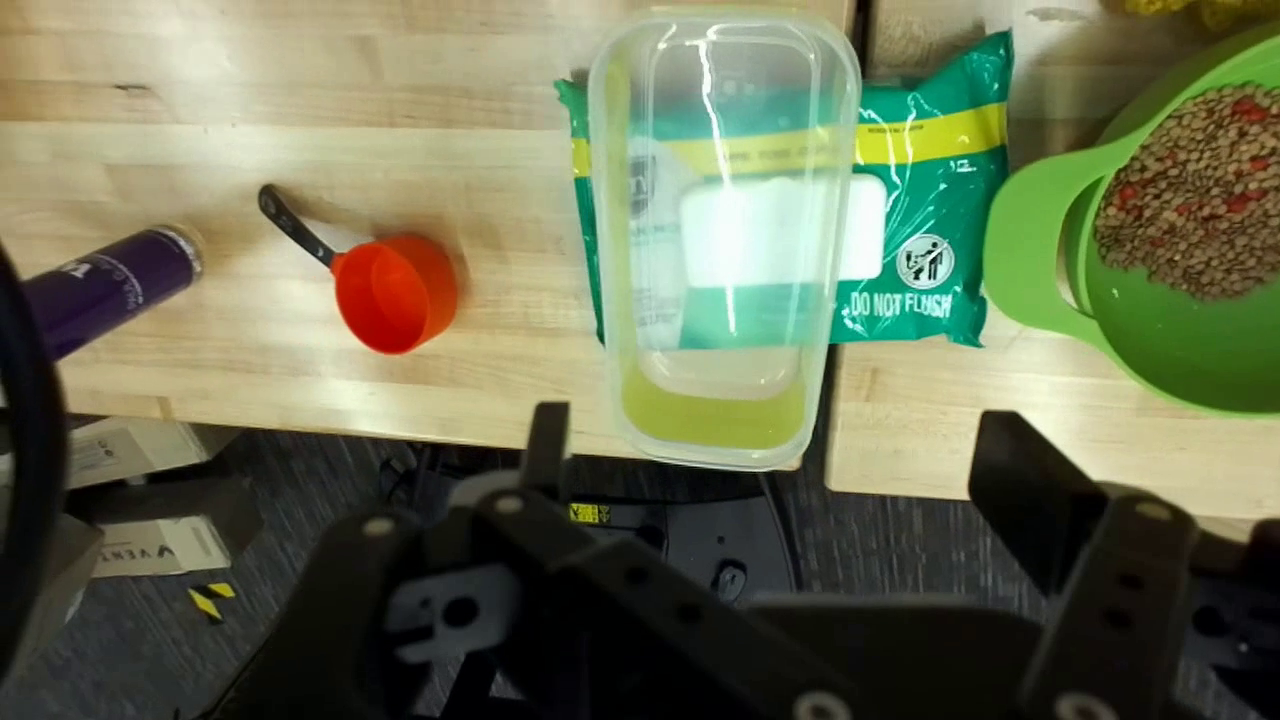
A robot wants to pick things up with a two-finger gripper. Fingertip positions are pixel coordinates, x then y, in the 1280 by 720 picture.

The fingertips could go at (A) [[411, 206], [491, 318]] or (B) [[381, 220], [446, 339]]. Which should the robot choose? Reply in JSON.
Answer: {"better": "B", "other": "slips"}

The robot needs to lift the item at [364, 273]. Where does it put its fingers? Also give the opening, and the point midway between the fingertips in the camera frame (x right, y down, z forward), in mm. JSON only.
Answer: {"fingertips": [[382, 220], [428, 346]], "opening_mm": 89, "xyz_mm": [-154, -50, 481]}

